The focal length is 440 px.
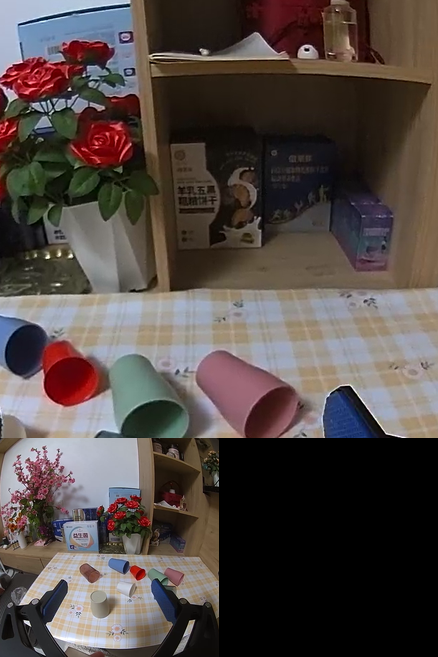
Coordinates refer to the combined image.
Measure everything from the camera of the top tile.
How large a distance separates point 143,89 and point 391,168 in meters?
0.47

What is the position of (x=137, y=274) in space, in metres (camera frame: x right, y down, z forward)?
(-0.133, 0.090, 0.721)

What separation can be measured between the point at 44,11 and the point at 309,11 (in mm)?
560

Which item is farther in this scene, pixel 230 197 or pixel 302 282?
pixel 230 197

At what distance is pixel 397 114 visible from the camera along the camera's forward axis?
0.72 metres

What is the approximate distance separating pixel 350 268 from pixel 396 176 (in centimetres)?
19.5

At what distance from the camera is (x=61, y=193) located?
602 mm

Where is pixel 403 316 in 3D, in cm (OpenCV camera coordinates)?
(28.7, 13.9, 63.0)

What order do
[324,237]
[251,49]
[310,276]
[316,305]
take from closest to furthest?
[316,305] < [251,49] < [310,276] < [324,237]

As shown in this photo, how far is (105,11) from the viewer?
78.9 cm

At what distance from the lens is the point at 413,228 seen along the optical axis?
693 millimetres

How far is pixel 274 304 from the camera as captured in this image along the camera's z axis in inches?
26.26

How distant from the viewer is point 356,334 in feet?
1.95

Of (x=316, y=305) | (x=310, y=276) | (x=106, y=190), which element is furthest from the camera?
(x=310, y=276)

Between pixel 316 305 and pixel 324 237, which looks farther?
pixel 324 237

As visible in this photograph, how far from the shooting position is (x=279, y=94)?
3.058 ft

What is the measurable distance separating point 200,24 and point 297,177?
0.37 meters

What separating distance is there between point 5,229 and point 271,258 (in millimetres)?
558

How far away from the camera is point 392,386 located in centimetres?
49.0

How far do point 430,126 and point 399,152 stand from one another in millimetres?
125

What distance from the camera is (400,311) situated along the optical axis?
642 millimetres

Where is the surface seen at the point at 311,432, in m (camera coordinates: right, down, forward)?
(0.104, 0.223, 0.429)

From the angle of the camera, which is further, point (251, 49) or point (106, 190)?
point (251, 49)
